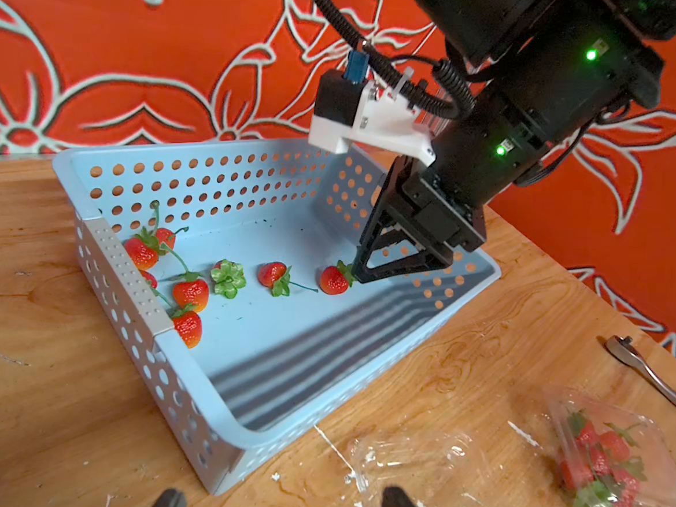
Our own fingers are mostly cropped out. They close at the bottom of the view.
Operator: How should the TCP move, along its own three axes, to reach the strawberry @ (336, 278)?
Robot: Move the gripper 5.0 cm to the right, 7.1 cm down and 26.4 cm forward.
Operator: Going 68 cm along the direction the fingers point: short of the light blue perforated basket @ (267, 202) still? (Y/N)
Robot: N.
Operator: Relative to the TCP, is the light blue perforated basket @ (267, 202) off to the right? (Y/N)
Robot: N.
